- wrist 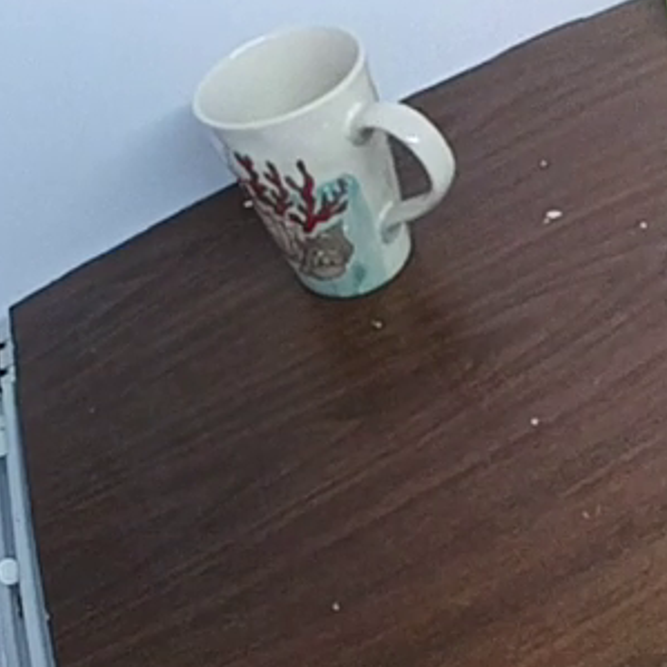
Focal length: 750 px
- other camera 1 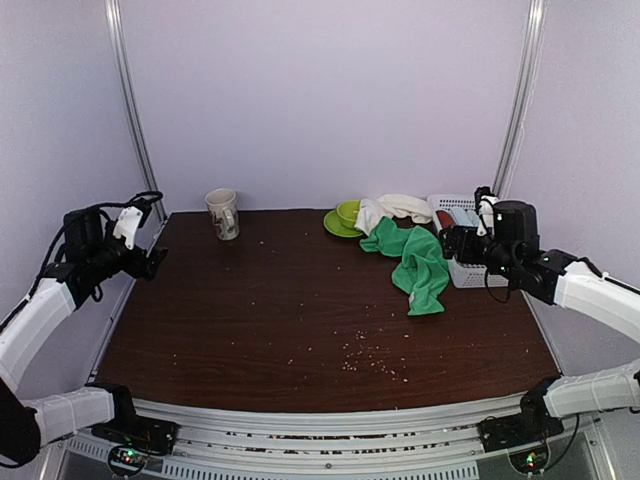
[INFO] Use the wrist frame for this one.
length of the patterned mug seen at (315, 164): 154 mm.
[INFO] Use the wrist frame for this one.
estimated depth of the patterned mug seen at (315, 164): 356 mm.
